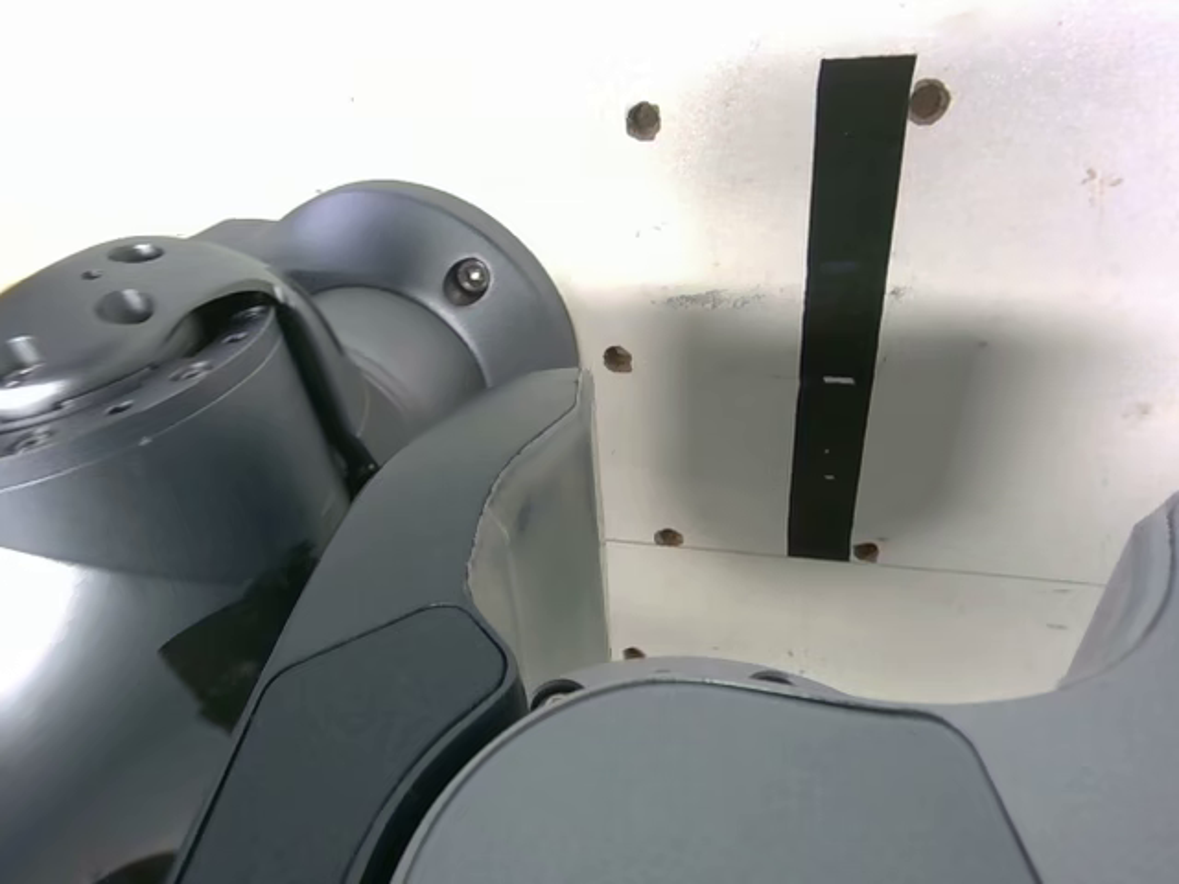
gripper opening for the straight black tape strip at (x=861, y=111) (centimetres):
2.0
the straight black tape strip at (x=861, y=111) range from camera (centimetres):
16.3
